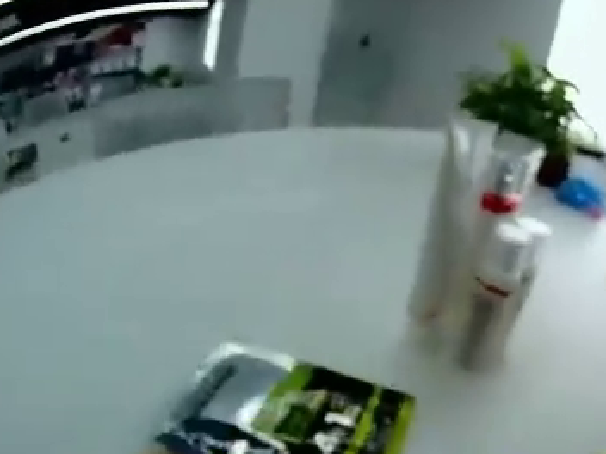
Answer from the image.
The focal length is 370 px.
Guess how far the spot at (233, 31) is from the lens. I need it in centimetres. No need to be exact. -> Around 243 centimetres
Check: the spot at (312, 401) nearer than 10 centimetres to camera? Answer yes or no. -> No
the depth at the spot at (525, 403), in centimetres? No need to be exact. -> Around 22 centimetres
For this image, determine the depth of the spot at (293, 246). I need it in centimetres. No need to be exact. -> Around 44 centimetres
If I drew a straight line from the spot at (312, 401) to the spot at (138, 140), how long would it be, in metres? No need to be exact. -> Around 1.15 metres
